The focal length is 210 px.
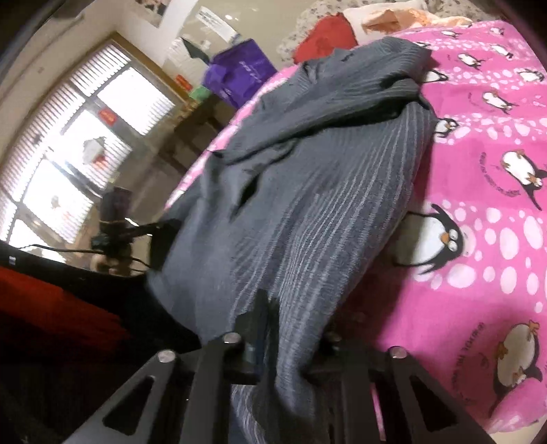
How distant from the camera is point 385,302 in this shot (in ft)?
0.36

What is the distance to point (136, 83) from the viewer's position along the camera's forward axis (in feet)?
6.34

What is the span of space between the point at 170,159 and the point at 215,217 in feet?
8.28

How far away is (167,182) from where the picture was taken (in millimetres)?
2525

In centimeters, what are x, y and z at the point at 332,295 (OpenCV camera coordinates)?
(2.6, 3.3, 8.9)

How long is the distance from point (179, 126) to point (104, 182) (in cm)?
127.1

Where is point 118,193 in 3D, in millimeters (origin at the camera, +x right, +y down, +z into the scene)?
(-294, -62, 325)

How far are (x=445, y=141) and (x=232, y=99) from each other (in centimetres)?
98.5

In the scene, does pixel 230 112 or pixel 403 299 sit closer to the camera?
pixel 403 299

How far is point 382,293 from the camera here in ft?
0.37

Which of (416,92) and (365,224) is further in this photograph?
(416,92)

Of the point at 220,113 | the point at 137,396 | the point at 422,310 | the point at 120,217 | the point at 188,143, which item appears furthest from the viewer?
the point at 220,113

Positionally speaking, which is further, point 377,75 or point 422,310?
point 377,75

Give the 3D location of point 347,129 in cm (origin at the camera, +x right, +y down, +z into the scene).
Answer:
(8.7, -11.1, 22.7)

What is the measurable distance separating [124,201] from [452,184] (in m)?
0.49

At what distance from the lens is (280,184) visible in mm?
209

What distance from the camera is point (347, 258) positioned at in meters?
0.10

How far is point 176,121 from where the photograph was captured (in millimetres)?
1925

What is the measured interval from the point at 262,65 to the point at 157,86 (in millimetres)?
2276

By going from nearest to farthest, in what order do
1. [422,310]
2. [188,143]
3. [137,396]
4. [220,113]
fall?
1. [137,396]
2. [422,310]
3. [188,143]
4. [220,113]

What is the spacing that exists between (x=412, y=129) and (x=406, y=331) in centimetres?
15.9

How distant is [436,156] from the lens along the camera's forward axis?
0.14 m

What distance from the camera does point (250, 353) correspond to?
0.234 feet
